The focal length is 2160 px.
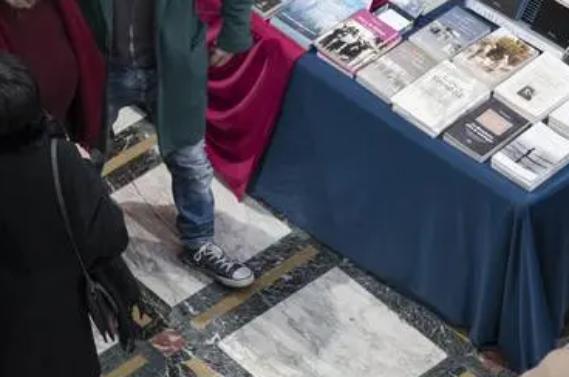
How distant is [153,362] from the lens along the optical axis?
6.84 m

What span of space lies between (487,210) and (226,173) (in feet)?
3.71

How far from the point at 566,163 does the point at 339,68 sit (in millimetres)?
773

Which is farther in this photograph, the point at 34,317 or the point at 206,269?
the point at 206,269

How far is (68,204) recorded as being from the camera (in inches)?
209

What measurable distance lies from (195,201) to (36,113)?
71.5 inches

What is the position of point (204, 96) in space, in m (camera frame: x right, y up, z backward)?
(-0.25, 0.28, -6.66)

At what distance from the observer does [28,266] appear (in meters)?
5.39

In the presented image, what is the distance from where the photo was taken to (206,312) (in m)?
7.01

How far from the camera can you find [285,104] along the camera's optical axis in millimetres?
6977

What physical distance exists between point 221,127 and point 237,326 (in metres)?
0.69

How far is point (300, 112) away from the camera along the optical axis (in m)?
6.94

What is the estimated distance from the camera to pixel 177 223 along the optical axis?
7.19m

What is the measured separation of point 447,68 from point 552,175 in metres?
0.51

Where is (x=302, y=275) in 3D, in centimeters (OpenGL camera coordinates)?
(6, -29, -714)

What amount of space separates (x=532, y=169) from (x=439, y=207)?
1.14 feet

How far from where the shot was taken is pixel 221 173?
737 cm

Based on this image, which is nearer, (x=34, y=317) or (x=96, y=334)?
(x=34, y=317)

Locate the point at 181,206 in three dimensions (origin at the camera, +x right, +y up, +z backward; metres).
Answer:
(-0.33, -0.06, -7.00)

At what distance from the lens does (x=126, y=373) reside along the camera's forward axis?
6.80 meters

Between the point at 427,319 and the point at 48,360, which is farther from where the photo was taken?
the point at 427,319
